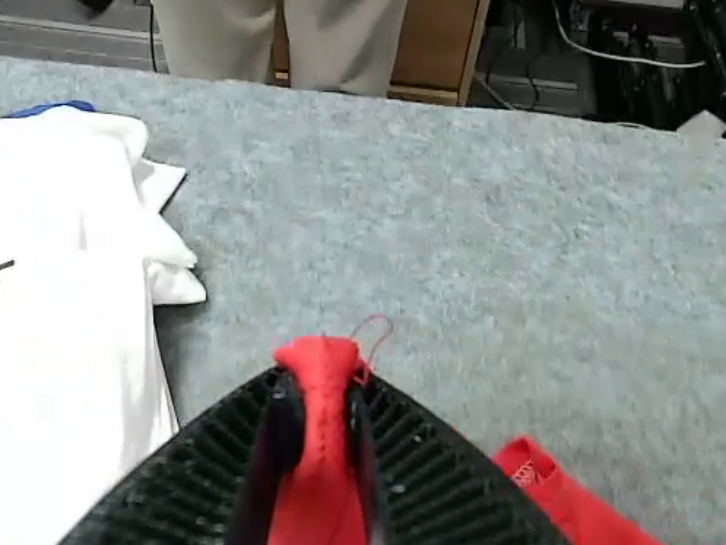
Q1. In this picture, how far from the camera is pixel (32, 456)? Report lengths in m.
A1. approximately 0.261 m

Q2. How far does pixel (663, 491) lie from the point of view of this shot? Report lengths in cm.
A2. approximately 27.0 cm

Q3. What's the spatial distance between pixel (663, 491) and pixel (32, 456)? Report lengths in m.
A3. approximately 0.251 m

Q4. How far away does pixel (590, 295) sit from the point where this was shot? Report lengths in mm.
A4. approximately 324 mm

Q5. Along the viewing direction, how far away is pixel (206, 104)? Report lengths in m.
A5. approximately 0.414 m

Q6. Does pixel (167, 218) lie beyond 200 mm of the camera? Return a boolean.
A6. true

